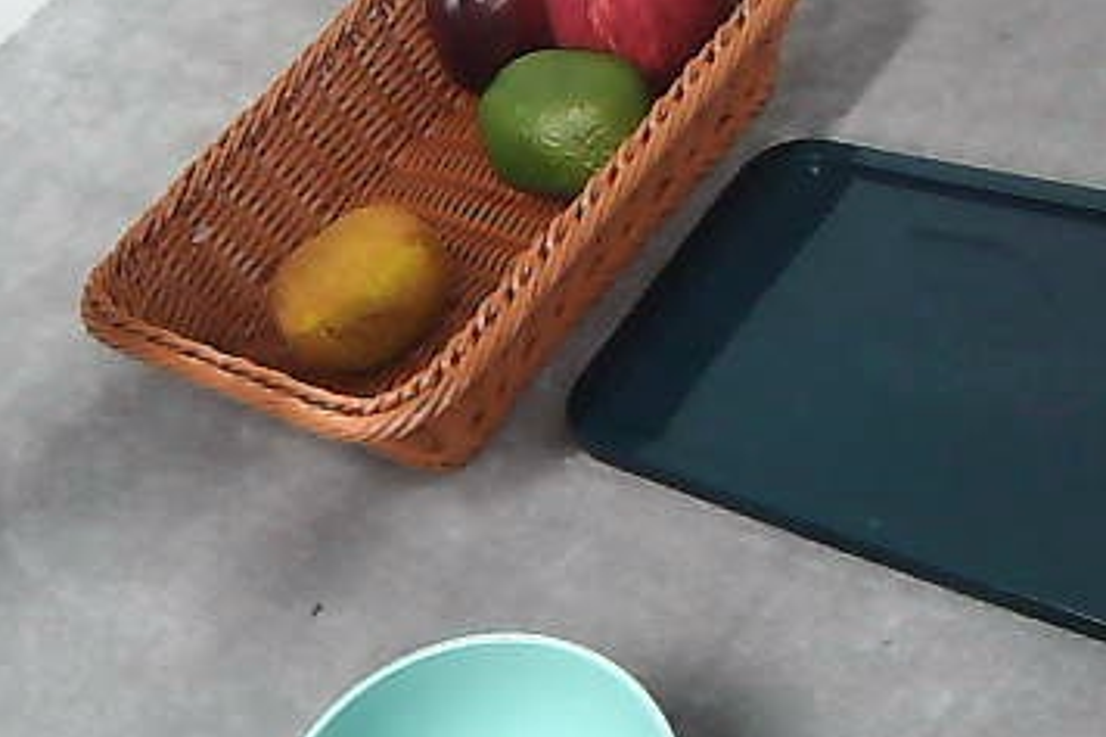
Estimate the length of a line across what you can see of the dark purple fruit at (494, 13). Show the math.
True size ~ 5.0 cm
Edge pixels: (431, 16), (546, 11)
Size in pixels = sqrt((546 - 431)**2 + (16 - 11)**2) = 115 px
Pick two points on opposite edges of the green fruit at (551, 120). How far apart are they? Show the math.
True size ~ 5.8 cm
Edge pixels: (508, 179), (601, 55)
Size in pixels = sqrt((601 - 508)**2 + (179 - 55)**2) = 155 px
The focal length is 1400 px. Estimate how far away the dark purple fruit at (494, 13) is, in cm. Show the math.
Distance = focal length * true size / size in pixels = 1400 * 5.0 / 115 = 60.9 cm
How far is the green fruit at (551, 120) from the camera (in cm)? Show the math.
Distance = focal length * true size / size in pixels = 1400 * 5.8 / 155 = 52.4 cm
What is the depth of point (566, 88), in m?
0.529
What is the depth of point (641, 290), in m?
0.538
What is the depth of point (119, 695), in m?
0.506
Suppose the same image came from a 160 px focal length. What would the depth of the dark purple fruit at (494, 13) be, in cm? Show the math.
Distance = focal length * true size / size in pixels = 160 * 5.0 / 115 = 7.0 cm
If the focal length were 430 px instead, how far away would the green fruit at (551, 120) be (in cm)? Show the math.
Distance = focal length * true size / size in pixels = 430 * 5.8 / 155 = 16.1 cm
